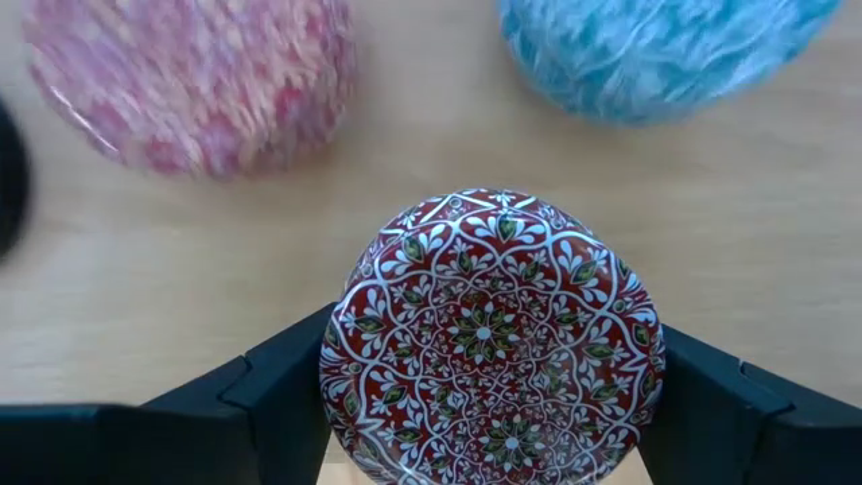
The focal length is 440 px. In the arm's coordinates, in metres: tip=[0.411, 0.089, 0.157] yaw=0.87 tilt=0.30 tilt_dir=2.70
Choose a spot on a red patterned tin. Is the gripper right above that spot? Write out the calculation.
Red patterned tin: at (492, 338)
Where the gripper would land: (475, 322)
Gap right in the picture ≈ 0.003 m
Gap up in the picture ≈ 0.005 m, ignoring height (the point only appears below the landing spot because of the viewpoint)
Picture right, in the arm's axes = (cos(yaw), sin(yaw)) = (cos(0.87), sin(0.87)) = (0.645, 0.764)
Picture up, in the arm's axes = (-sin(yaw), cos(yaw)) = (-0.764, 0.645)
Move = gap right × picture right + gap up × picture up = 0.003 × (0.645, 0.764) + 0.005 × (-0.764, 0.645) = (-0.002, 0.006) m
Target = tip + move = (0.411, 0.089) + (-0.002, 0.006) = (0.409, 0.095) m
Distance to move = √((-0.002)² + 0.006²) = 0.006 m
Lined up (within 0.02 m)? 0.006 < 0.02, so yes
